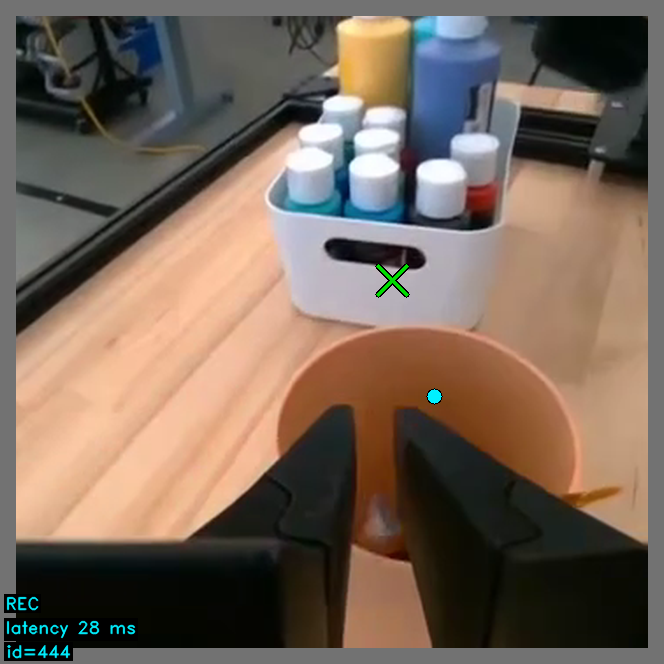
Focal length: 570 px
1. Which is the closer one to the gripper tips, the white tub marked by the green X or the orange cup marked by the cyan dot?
The orange cup.
